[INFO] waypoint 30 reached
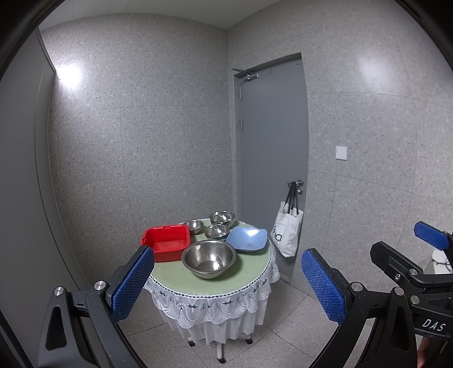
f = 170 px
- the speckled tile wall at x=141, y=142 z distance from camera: 1.44 metres
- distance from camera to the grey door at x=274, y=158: 1.69 metres
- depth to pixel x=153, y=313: 1.31 metres
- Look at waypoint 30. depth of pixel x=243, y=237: 0.94 metres
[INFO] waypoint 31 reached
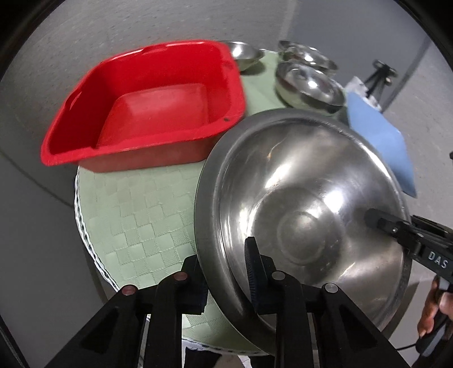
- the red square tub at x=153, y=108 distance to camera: 0.29 metres
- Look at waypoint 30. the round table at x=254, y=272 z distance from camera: 0.74 metres
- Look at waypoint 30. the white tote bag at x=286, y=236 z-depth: 1.53 metres
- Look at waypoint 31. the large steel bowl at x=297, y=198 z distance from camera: 0.19 metres
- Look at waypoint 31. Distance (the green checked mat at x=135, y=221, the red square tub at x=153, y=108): 0.22 metres
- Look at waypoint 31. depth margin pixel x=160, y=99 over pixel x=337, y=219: 0.12 metres
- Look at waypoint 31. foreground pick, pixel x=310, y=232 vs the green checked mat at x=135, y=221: Pixel x=310, y=232
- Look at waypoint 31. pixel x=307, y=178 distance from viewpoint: 0.19 metres
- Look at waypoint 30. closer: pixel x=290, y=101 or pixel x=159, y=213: Pixel x=290, y=101
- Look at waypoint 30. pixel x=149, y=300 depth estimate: 1.46 metres
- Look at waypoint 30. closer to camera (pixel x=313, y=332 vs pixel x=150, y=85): Pixel x=313, y=332
